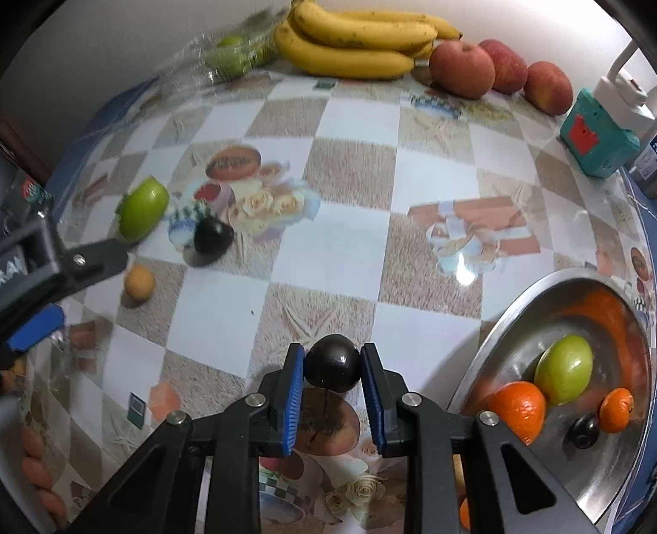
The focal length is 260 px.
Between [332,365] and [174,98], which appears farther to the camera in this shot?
[174,98]

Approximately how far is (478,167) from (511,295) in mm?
106

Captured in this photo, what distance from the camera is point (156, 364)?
0.15m

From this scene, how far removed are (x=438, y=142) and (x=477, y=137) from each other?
46 millimetres

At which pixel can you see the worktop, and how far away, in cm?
(356, 230), 16.7 cm

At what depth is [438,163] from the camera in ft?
0.59

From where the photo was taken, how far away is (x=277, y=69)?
266 millimetres

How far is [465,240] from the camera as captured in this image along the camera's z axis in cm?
15.8

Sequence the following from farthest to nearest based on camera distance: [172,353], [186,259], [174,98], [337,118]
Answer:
[174,98] > [337,118] > [186,259] > [172,353]

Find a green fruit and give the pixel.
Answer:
[564,368]

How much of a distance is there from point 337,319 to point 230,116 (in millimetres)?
232

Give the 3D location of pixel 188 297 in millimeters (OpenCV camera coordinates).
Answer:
(-98, 20, 163)

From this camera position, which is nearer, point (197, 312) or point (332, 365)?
point (332, 365)

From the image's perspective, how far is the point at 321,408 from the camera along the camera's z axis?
0.13 metres

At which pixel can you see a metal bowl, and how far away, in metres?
(522, 298), 0.109 metres

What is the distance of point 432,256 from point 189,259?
0.17 meters

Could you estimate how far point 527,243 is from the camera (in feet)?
0.50

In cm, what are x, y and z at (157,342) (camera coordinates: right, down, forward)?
(-12.4, 5.2, 15.4)

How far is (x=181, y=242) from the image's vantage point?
0.18m

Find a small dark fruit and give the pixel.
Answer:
(586, 430)

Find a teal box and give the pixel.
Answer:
(598, 137)

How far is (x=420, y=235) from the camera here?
162 millimetres
